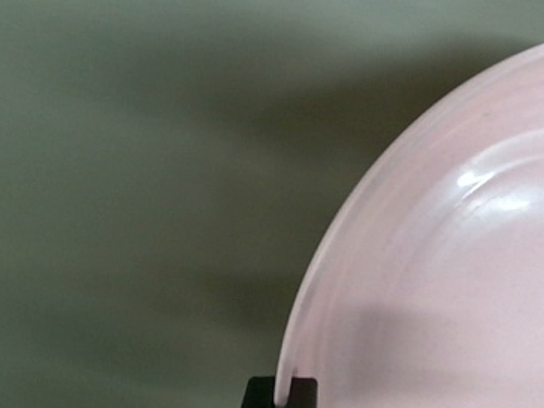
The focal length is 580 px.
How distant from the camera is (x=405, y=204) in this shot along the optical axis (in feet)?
0.53

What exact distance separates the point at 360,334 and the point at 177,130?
0.12m

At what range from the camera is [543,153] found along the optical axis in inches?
6.38

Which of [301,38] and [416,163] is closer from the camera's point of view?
[416,163]

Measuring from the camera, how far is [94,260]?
266 millimetres

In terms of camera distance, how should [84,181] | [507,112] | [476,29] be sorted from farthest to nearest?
1. [84,181]
2. [476,29]
3. [507,112]

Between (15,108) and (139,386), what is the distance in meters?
0.14

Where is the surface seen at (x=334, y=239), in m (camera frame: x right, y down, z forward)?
(0.017, 0.009, 0.153)

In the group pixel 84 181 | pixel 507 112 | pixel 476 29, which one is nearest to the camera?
pixel 507 112

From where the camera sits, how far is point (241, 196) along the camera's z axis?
9.99 inches

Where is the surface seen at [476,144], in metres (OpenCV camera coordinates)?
(0.057, -0.017, 0.157)

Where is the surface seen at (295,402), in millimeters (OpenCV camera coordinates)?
(6, 50, 146)

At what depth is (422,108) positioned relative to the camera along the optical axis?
0.24 meters

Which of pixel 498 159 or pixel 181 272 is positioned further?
pixel 181 272

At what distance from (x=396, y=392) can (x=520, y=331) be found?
0.05 meters

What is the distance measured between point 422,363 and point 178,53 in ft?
0.49

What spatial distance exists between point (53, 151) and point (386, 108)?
14.1 cm

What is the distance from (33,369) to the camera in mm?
288

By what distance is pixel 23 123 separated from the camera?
0.25 m

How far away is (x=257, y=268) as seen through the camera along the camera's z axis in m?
0.27

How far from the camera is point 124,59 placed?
235 mm

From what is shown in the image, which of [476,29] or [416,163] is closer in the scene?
[416,163]

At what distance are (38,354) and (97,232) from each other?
72mm
